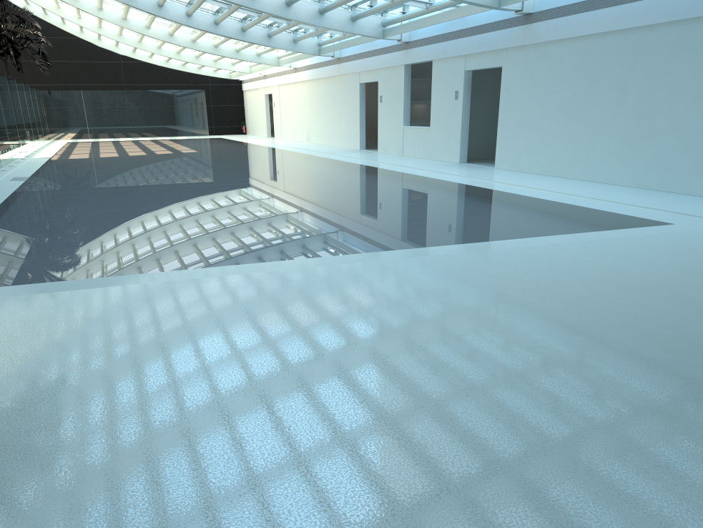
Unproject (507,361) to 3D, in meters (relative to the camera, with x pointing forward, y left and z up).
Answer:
(3.65, -0.92, -0.57)

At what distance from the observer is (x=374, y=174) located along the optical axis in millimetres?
15495

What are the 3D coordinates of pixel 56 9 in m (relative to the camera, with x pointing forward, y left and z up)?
(32.73, 14.17, 11.98)

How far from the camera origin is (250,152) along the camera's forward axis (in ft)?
81.2

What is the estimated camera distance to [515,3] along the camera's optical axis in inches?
566

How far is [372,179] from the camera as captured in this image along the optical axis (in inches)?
566

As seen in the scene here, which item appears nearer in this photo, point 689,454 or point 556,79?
point 689,454

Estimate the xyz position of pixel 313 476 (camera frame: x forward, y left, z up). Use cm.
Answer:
(244, 16, -86)

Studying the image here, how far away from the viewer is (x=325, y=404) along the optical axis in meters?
3.10

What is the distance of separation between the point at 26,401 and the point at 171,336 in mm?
1122

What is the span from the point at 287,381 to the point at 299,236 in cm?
462

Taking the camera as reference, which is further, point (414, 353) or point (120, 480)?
point (414, 353)

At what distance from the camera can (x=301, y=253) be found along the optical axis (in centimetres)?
691

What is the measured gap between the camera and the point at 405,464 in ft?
8.27

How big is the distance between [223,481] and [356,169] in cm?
1486

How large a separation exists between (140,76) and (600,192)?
116 ft

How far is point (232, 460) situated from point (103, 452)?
592mm

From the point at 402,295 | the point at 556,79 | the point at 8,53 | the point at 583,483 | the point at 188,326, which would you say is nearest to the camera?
the point at 583,483

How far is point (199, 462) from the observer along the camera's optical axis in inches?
101

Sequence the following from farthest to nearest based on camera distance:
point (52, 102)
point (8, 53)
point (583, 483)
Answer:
point (52, 102) > point (8, 53) > point (583, 483)

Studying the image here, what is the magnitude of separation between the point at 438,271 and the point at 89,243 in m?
4.35

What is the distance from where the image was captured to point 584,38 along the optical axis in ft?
42.9

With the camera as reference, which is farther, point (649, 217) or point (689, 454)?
point (649, 217)
